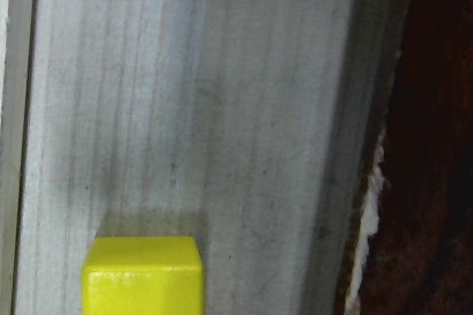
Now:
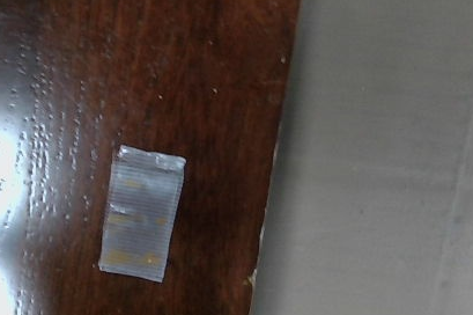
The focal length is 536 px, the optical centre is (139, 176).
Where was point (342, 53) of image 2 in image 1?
out of view
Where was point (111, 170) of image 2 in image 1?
out of view
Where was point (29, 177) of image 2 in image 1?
out of view
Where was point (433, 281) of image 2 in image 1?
out of view
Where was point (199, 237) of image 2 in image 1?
out of view
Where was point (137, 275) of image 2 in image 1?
out of view
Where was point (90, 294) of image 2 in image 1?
out of view
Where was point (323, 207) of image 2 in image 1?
out of view
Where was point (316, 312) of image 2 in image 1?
out of view
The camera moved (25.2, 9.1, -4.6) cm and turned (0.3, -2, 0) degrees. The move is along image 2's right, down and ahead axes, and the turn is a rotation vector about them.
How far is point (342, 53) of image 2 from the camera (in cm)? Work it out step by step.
Match in image 1: out of view, so can't triangulate
Estimated depth ≈ 44.1 cm
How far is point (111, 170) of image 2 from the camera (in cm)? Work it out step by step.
Match in image 1: out of view, so can't triangulate
Estimated depth ≈ 24.8 cm
